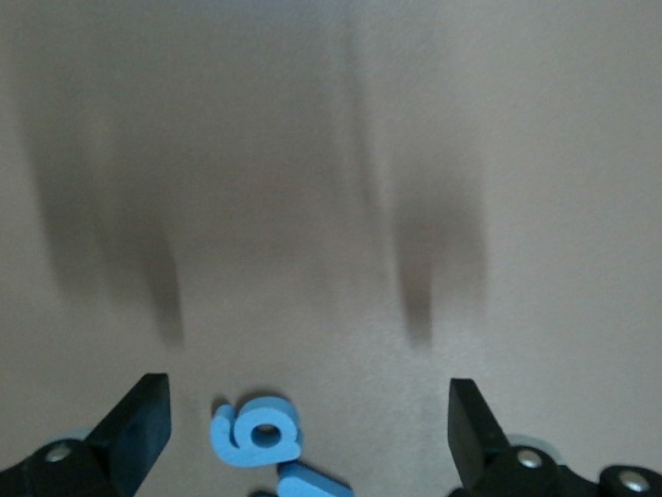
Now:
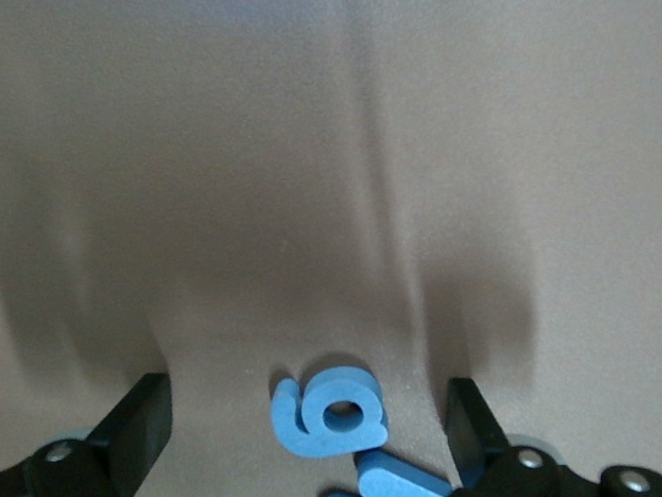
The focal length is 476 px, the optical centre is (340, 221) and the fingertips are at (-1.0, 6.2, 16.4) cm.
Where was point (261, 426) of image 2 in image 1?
[204, 441]
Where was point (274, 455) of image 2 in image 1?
[214, 464]
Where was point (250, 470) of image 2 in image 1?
[195, 475]
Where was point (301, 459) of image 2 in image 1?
[234, 468]
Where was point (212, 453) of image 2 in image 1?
[165, 461]
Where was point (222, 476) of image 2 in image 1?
[172, 479]
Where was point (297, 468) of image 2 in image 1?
[232, 474]
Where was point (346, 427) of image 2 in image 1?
[268, 444]
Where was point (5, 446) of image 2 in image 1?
[5, 445]
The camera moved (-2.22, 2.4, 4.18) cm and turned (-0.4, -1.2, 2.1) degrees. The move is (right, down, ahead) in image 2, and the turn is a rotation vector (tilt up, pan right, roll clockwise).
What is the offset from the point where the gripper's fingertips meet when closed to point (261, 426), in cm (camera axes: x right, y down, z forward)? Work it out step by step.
Same point in image 1: (204, 441)
Lens distortion: small
Without the rotation = (204, 441) rotated by (0.4, 1.2, -2.1) degrees = (223, 440)
Parallax in x = 223 - 261 = -38 px
Pixels from centre = 223 - 340 = -117 px
Depth = (focal length * move right - pixels from centre * move ahead) / parallax = (476 * (-2.22) - (-117) * 4.18) / (-38) = (-1056.72 - (-489.06)) / (-38) = -567.66 / (-38) = 14.9 cm
Right of the camera = (x - centre x) * depth / focal length = (261 - 340) * 14.9 / 476 = -2.5 cm
Down from the camera = (y - centre y) * depth / focal length = (426 - 221) * 14.9 / 476 = 6.4 cm
From the fingertips = (right, down, depth) - fingertips = (-2.5, 6.4, 14.9) - (-1.0, 6.2, 16.4) = (-1.5, 0.2, -1.5) cm
Is that point where the fingertips would close? yes
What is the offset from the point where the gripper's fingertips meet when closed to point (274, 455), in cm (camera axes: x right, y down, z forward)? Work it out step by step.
Same point in image 1: (214, 464)
Lens distortion: small
Without the rotation = (214, 464) rotated by (0.4, 1.2, -2.1) degrees = (234, 463)
Parallax in x = 234 - 274 = -40 px
Pixels from centre = 234 - 340 = -106 px
Depth = (focal length * move right - pixels from centre * move ahead) / parallax = (476 * (-2.22) - (-106) * 4.18) / (-40) = (-1056.72 - (-443.08)) / (-40) = -613.64 / (-40) = 15.3 cm
Right of the camera = (x - centre x) * depth / focal length = (274 - 340) * 15.3 / 476 = -2.1 cm
Down from the camera = (y - centre y) * depth / focal length = (455 - 221) * 15.3 / 476 = 7.5 cm
From the fingertips = (right, down, depth) - fingertips = (-2.1, 7.5, 15.3) - (-1.0, 6.2, 16.4) = (-1.1, 1.3, -1.1) cm
Is that point where the fingertips would close? maybe
